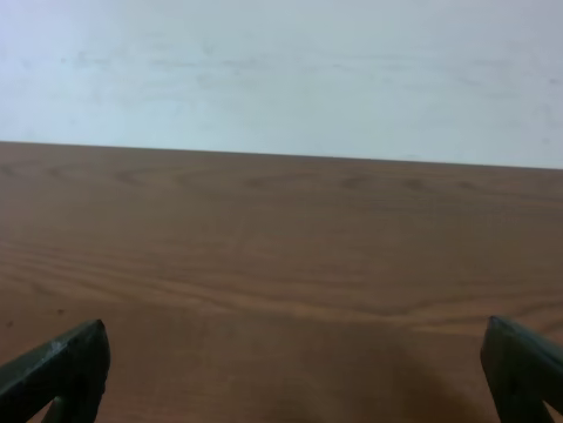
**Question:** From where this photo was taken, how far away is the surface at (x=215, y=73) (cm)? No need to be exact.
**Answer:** 57

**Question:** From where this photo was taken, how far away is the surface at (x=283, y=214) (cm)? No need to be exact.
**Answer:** 46

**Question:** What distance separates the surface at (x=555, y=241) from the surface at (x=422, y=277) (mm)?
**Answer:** 174

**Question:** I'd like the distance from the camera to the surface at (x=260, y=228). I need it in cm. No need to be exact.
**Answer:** 44

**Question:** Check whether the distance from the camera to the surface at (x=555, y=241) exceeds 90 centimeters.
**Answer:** no

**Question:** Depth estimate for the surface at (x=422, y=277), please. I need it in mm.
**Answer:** 363

